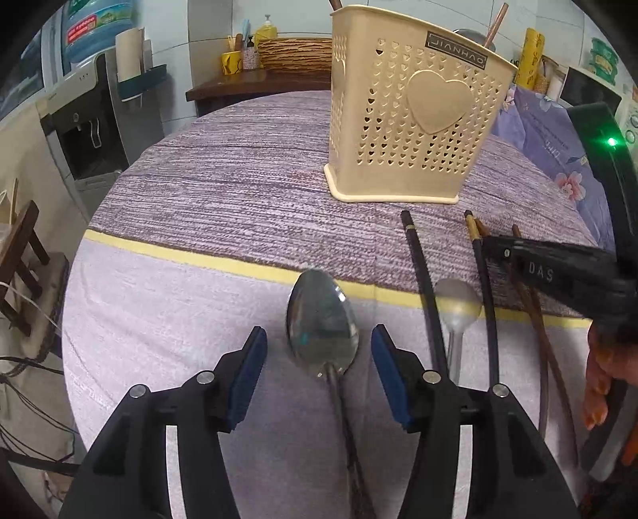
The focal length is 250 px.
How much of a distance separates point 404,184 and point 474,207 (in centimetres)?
9.4

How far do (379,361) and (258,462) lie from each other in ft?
0.249

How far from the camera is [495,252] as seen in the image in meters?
0.158

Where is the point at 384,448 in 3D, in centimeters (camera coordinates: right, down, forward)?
(3.2, 8.8, 9.3)

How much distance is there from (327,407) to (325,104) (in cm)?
45.1

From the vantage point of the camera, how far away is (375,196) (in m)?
0.198

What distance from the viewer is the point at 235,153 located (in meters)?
0.246

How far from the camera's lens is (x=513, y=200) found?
0.239m

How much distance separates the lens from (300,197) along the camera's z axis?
19.8 cm

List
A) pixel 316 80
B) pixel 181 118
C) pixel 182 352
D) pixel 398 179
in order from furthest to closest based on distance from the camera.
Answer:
1. pixel 181 118
2. pixel 316 80
3. pixel 398 179
4. pixel 182 352

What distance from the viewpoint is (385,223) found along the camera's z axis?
7.34 inches

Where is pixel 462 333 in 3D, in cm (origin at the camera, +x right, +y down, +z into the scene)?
(9.0, 4.1, 13.2)

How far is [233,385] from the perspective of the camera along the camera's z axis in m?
0.070

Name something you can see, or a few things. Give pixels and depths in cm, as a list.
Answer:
- purple striped cloth-covered worktop (239, 208): 18.7 cm
- large shiny steel spoon (322, 325): 11.5 cm
- heart (410, 132): 15.2 cm
- smaller dull metal spoon (457, 305): 14.2 cm

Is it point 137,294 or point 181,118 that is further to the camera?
point 181,118

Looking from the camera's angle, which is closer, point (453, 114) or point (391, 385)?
point (391, 385)

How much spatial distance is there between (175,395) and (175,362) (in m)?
0.061

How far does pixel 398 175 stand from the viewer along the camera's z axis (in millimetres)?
184
